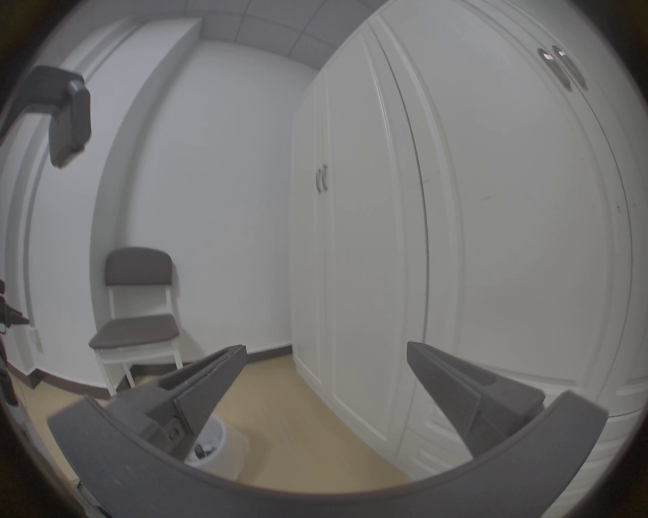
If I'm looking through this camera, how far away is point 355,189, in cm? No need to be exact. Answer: 51 centimetres
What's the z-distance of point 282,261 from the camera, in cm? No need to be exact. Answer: 119 centimetres
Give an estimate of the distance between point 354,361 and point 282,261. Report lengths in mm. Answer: 838 millimetres
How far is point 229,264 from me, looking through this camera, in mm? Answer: 1003 millimetres
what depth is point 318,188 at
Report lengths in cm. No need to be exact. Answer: 69 centimetres
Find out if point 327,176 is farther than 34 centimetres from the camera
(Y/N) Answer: Y
